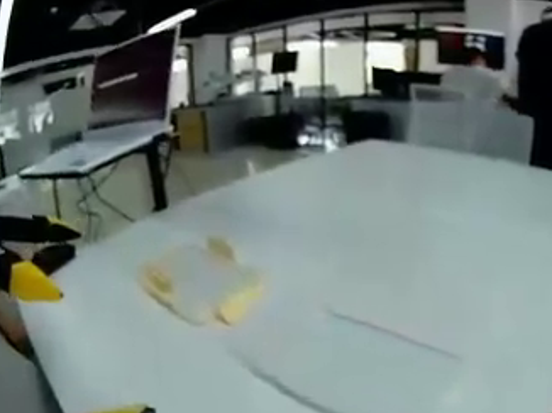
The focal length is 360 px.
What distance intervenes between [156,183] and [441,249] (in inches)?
29.96

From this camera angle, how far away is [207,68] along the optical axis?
19.374 ft

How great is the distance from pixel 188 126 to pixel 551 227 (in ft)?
16.962

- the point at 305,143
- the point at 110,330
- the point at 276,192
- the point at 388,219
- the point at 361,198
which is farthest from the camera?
the point at 305,143

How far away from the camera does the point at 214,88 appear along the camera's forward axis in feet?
18.736

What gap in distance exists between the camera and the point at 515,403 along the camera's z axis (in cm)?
20.0

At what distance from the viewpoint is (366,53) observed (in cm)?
540.8

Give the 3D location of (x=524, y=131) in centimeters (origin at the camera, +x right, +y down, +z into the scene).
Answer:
(78.6, -27.8, 95.3)

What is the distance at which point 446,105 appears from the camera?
43.45 inches

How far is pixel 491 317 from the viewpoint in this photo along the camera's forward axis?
30.2cm

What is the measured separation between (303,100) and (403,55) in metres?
1.874

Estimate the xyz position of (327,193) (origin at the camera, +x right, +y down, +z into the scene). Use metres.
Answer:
(0.102, -0.026, 0.712)

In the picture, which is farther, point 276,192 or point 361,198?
point 276,192

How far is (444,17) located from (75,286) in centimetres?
641.0

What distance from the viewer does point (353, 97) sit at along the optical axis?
5.280 meters

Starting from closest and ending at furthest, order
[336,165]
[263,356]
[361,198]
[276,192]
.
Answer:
[263,356]
[361,198]
[276,192]
[336,165]

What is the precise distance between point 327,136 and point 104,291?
16.487ft

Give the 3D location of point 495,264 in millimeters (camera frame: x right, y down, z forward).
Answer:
(279, 70, 394)

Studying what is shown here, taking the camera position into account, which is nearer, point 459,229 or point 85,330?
point 85,330

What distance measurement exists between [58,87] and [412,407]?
719.0cm

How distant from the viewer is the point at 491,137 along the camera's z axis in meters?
1.019

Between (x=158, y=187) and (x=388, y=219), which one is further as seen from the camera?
(x=158, y=187)

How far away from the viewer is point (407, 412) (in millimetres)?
221
